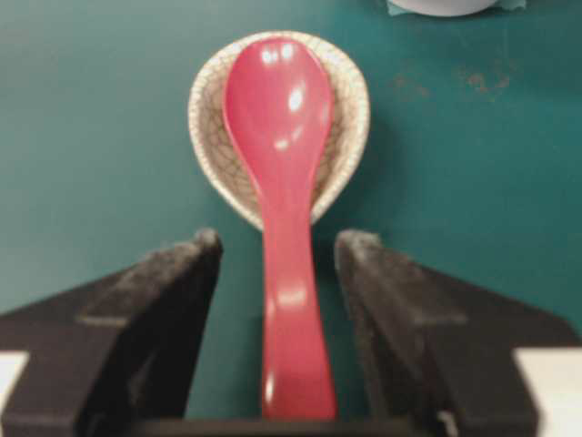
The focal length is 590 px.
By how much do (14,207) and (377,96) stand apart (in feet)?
0.490

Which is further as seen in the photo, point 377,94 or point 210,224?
point 377,94

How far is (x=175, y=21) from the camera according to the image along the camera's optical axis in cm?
27.9

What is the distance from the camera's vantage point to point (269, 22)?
0.910 feet

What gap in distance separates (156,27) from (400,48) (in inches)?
4.46

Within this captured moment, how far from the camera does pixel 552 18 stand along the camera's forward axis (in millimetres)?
276

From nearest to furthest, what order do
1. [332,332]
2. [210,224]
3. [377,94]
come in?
[332,332] < [210,224] < [377,94]

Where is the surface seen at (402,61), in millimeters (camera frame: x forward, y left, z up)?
(259, -51, 72)

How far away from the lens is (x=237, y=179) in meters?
0.207

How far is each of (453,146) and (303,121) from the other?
0.212 ft

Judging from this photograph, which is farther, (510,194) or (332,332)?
(510,194)

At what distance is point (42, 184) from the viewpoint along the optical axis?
0.733 ft

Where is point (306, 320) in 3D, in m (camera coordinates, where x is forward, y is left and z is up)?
(0.150, -0.005, -0.024)

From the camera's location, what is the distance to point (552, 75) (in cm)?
25.3

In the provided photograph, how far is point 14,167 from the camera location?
0.748ft

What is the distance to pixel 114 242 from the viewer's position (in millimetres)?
208

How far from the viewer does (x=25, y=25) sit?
27.8 centimetres

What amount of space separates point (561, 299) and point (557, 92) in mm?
100

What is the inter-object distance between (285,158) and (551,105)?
0.122m

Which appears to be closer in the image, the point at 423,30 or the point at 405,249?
the point at 405,249

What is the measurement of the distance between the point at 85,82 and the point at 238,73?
0.265ft

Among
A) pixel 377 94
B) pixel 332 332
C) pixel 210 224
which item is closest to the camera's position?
pixel 332 332

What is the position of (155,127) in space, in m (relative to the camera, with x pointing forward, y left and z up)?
(0.240, 0.053, 0.040)
